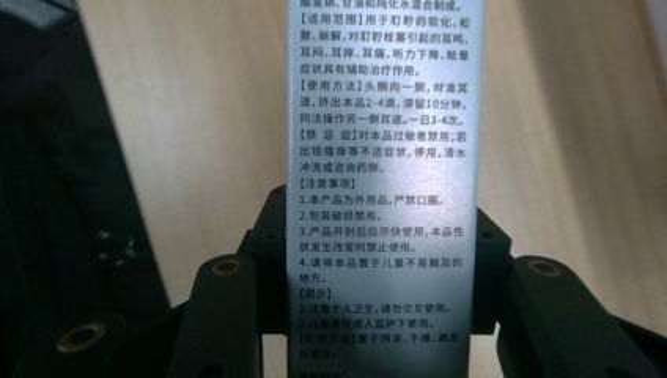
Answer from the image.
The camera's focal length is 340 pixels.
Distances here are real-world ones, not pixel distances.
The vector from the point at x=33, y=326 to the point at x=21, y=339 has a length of 0.9 centimetres.
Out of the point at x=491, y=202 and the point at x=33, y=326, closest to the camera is the point at x=491, y=202.
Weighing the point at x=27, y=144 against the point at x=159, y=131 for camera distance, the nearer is the point at x=159, y=131.
